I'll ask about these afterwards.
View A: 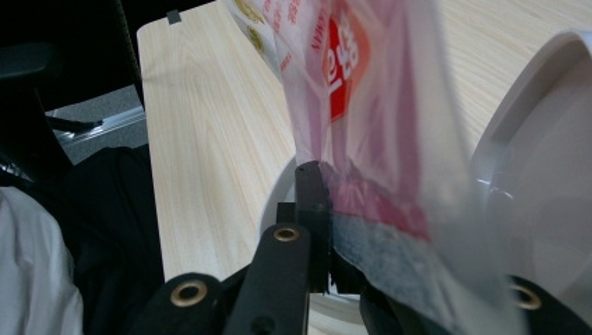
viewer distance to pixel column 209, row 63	41.2 cm
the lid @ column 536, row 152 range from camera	10.2 cm
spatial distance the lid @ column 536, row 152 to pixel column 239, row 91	31.5 cm
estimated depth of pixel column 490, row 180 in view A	12.1 cm
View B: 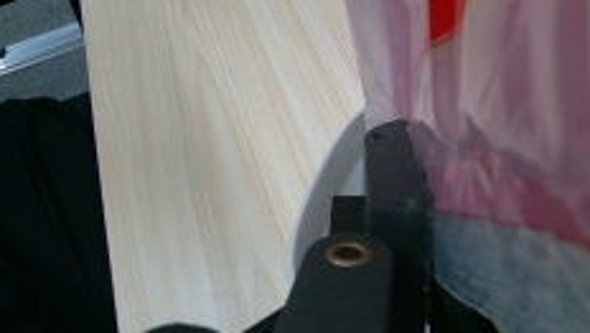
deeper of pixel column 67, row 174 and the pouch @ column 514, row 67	pixel column 67, row 174
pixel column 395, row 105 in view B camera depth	12.6 cm
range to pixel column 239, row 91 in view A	36.6 cm
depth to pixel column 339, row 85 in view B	30.3 cm
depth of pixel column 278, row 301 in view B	24.3 cm
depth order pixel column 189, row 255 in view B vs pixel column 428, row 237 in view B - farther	pixel column 189, row 255 in view B
